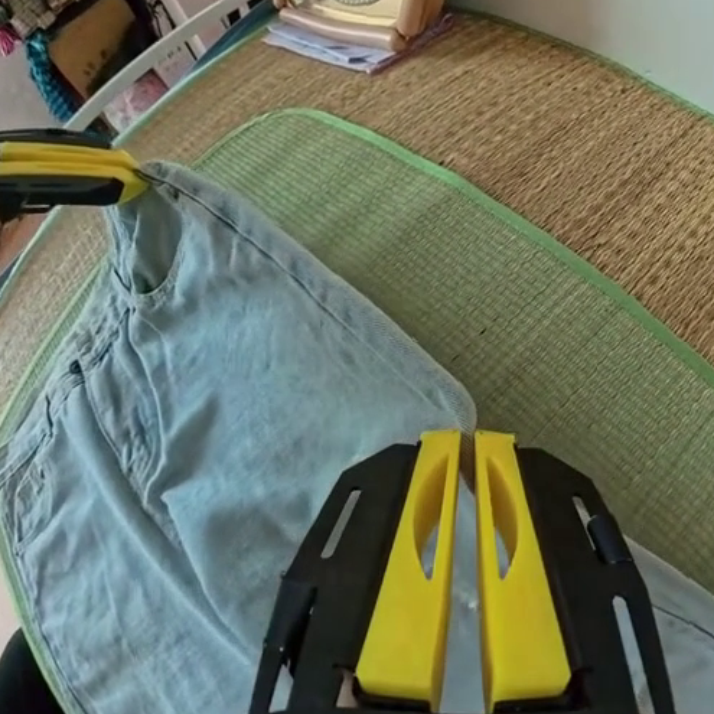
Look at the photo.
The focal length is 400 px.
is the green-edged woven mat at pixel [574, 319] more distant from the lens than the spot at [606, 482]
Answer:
Yep.
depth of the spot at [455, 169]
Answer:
The spot at [455, 169] lies at roughly 40 centimetres from the camera.
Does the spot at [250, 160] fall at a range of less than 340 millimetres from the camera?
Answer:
Nope.
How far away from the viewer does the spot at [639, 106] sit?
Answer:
In this image, the depth of the spot at [639, 106] is roughly 37 centimetres.
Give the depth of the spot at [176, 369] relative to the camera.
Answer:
The distance between the lens and the spot at [176, 369] is 41 centimetres.
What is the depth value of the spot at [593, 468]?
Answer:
The estimated depth of the spot at [593, 468] from the camera is 26 centimetres.
